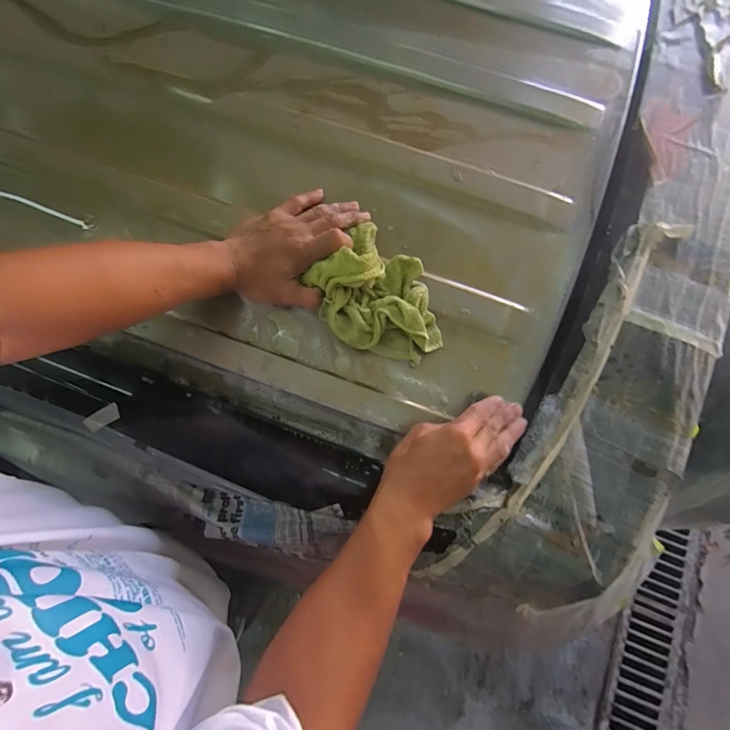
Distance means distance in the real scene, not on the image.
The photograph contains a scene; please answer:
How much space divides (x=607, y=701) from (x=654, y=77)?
90.23 inches

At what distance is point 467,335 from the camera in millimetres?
430

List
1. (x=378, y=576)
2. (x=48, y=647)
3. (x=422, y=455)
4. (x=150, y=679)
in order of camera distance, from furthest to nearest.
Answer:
(x=422, y=455)
(x=378, y=576)
(x=150, y=679)
(x=48, y=647)

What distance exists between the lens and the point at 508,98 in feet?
1.637

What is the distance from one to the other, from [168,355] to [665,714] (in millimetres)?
2588

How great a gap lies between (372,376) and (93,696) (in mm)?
317

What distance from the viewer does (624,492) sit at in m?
0.398

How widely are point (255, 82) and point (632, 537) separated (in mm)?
714

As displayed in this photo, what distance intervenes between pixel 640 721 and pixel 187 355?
252.9 centimetres

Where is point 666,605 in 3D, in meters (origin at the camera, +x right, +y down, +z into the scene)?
(1.420, 1.132, 1.755)

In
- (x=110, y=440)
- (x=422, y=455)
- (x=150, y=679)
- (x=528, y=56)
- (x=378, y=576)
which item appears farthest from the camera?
(x=528, y=56)

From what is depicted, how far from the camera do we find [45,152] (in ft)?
1.582

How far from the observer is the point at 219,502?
44.2 centimetres

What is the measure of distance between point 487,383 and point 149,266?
0.360 metres

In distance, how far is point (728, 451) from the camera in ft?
2.514

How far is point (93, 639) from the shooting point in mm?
208

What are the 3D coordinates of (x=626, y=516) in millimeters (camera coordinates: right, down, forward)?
(275, 159, 391)

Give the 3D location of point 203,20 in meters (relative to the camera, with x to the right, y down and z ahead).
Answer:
(-0.230, -0.490, 0.530)

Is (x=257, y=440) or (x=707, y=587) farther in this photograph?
(x=707, y=587)

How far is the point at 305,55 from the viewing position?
1.653 feet

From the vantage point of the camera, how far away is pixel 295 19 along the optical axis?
0.550 metres

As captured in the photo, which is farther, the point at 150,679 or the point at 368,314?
the point at 368,314

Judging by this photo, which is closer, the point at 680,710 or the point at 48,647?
the point at 48,647
